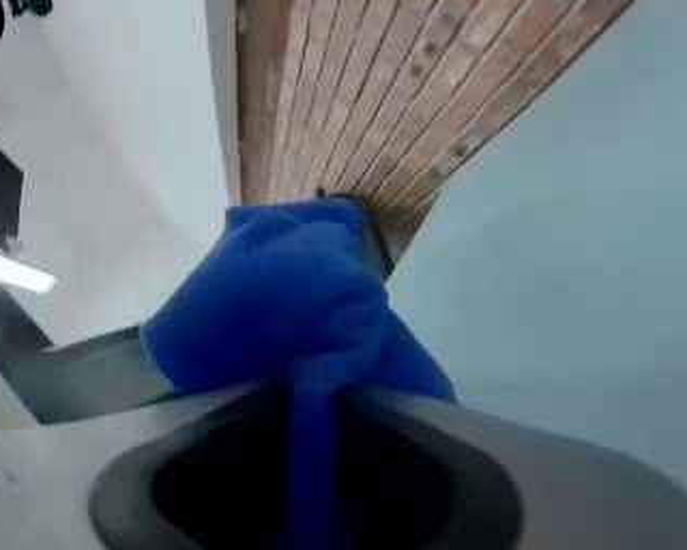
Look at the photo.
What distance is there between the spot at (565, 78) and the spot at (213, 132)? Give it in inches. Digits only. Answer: 41.7
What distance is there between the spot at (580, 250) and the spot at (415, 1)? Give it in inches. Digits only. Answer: 20.3
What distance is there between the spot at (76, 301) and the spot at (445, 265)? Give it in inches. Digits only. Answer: 180.5
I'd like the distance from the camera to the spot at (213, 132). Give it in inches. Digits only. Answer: 40.6
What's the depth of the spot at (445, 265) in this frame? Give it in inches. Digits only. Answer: 17.4
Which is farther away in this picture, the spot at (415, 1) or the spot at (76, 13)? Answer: spot at (76, 13)
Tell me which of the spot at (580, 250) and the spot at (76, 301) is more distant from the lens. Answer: spot at (76, 301)
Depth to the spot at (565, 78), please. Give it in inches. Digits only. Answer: 15.8
